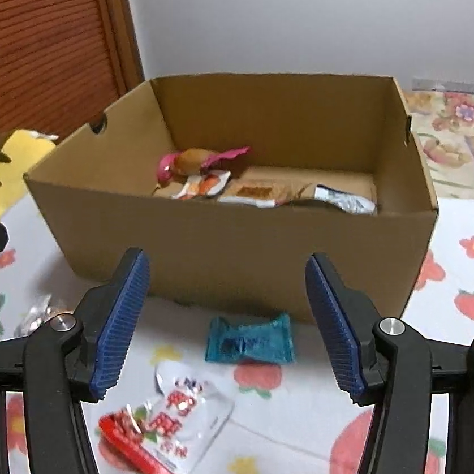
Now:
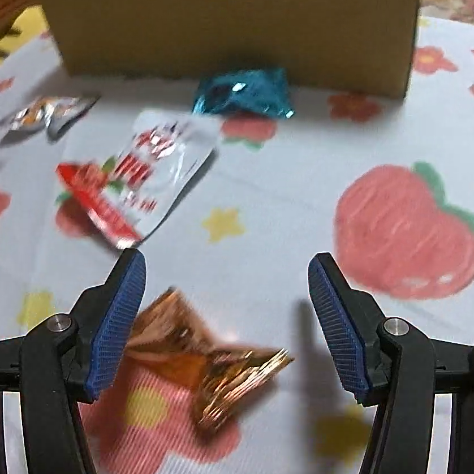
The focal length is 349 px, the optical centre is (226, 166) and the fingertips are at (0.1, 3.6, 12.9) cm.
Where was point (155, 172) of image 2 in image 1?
[184, 425]
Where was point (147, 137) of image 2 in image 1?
[175, 400]
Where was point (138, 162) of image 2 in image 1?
[169, 418]
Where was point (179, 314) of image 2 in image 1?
out of view
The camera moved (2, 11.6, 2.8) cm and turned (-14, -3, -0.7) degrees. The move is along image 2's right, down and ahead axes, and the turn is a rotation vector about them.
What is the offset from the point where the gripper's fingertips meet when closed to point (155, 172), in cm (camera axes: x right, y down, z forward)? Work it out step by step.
Same point in image 1: (184, 425)
Lens distortion: too large to triangulate
Estimated depth ≈ 18.6 cm
Right of the camera = (x - centre x) · depth / focal length = (155 - 226) · 18.6 / 349 = -3.8 cm
Down from the camera = (y - centre y) · depth / focal length = (172 - 166) · 18.6 / 349 = 0.3 cm
Offset = (right, down, depth) - fingertips = (-3.8, 0.3, 18.6) - (0.1, 3.6, 12.9) = (-3.9, -3.3, 5.7) cm
Is that point where the fingertips would close? no
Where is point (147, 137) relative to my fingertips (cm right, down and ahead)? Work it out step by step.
Same point in image 1: (175, 400)
Lens distortion: too large to triangulate
Estimated depth ≈ 19.3 cm
Right of the camera = (x - centre x) · depth / focal length = (147 - 226) · 19.3 / 349 = -4.4 cm
Down from the camera = (y - centre y) · depth / focal length = (137 - 166) · 19.3 / 349 = -1.6 cm
Offset = (right, down, depth) - fingertips = (-4.4, -1.6, 19.3) - (0.1, 3.6, 12.9) = (-4.5, -5.2, 6.4) cm
Is that point where the fingertips would close? no
